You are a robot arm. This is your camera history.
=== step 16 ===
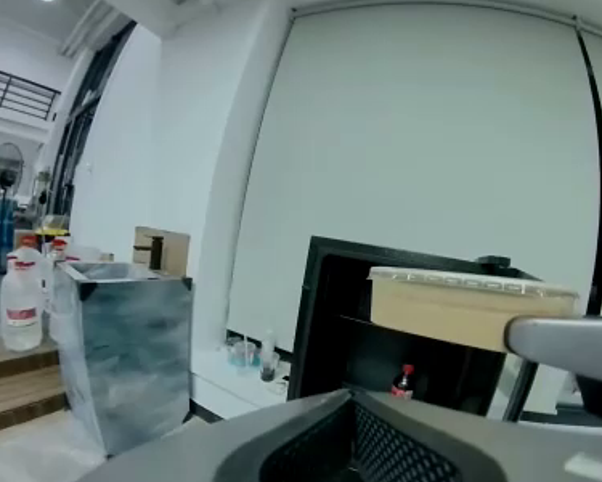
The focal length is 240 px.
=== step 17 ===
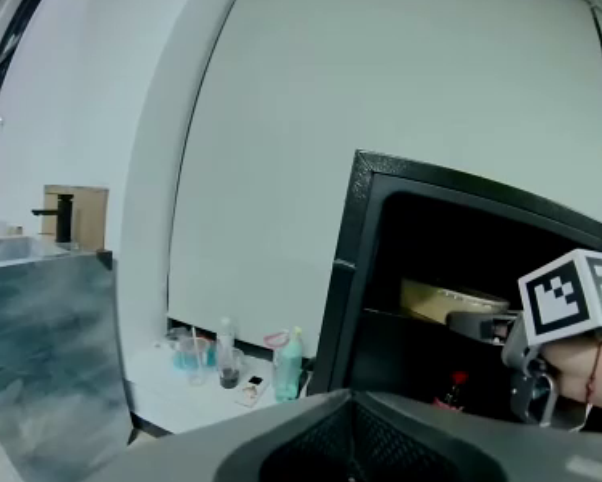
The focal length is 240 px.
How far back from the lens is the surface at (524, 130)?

Approximately 23.3 in.

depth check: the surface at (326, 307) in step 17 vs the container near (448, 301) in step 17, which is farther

The container near (448, 301) in step 17.

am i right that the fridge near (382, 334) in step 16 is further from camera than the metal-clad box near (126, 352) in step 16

No.

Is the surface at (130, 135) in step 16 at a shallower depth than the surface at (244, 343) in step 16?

No.

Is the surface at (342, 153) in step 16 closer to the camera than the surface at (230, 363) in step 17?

No.

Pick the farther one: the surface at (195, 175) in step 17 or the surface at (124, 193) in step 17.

The surface at (195, 175) in step 17.

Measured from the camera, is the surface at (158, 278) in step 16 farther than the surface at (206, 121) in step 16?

No.

